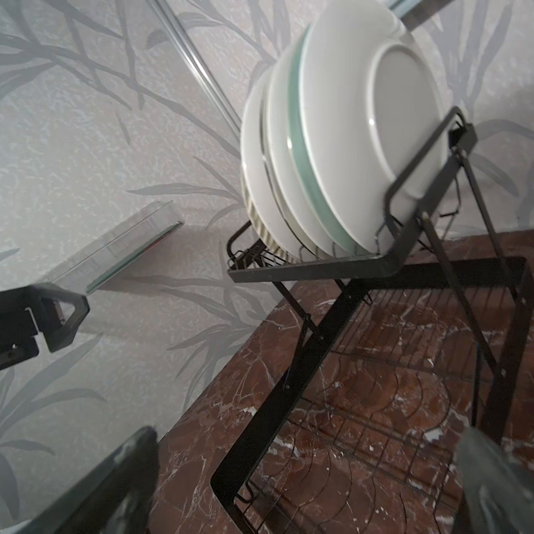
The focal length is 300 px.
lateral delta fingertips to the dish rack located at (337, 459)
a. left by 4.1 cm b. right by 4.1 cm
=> b.
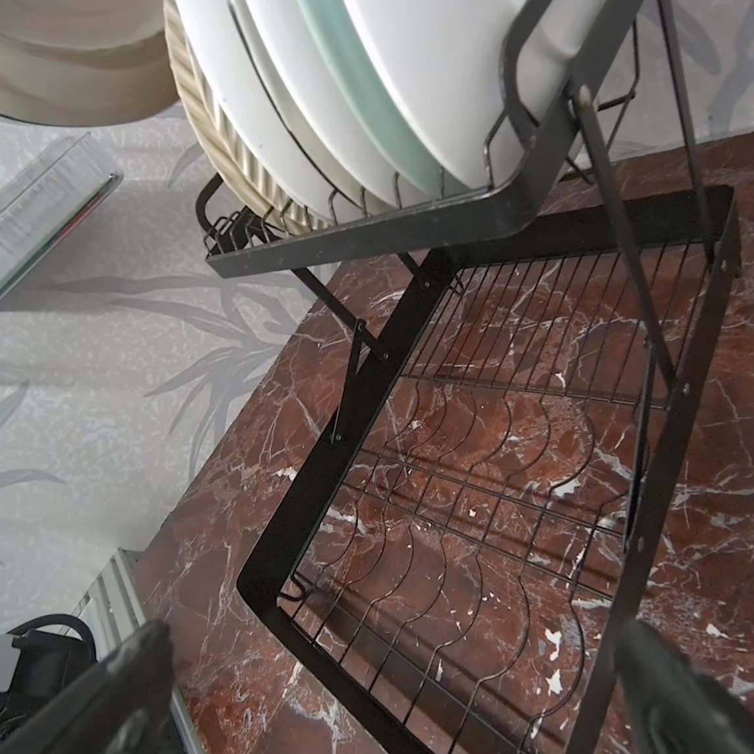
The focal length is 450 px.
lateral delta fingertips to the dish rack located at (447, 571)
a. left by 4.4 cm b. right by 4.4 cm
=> b.
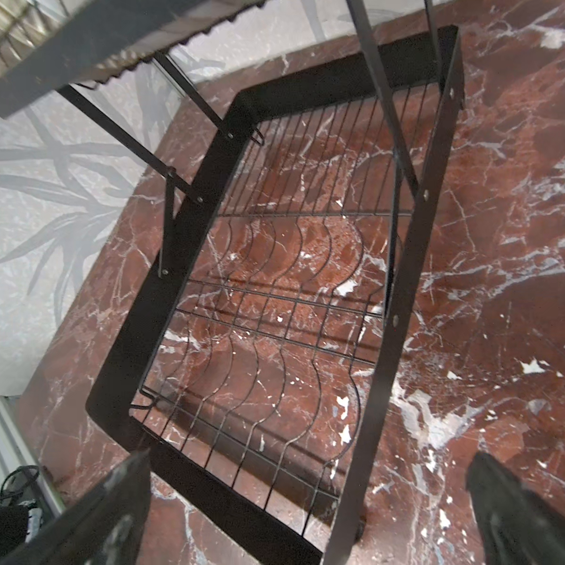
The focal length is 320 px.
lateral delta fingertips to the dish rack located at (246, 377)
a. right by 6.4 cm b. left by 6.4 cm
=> b.
